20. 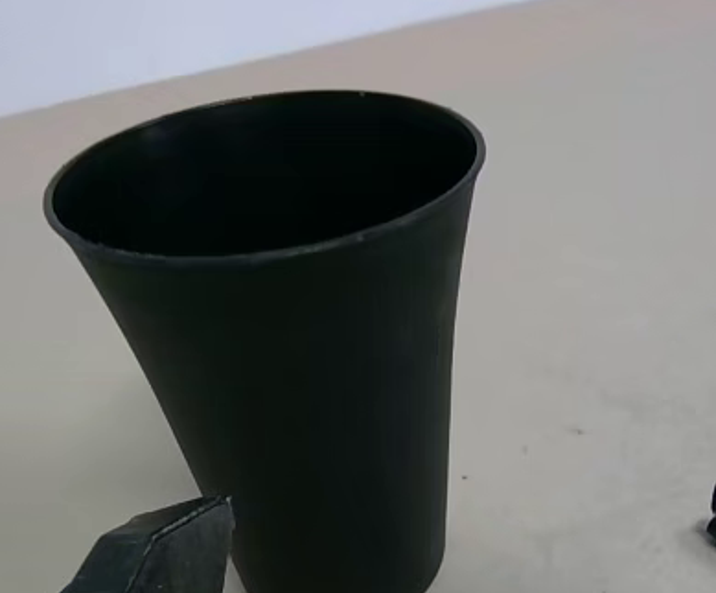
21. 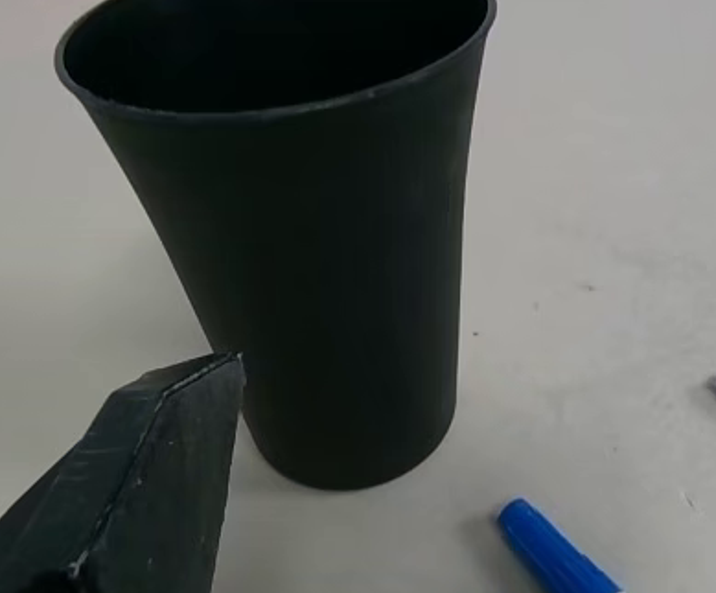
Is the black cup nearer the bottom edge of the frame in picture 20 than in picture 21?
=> yes
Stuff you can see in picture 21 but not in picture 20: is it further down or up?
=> down
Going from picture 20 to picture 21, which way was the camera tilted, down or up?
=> down
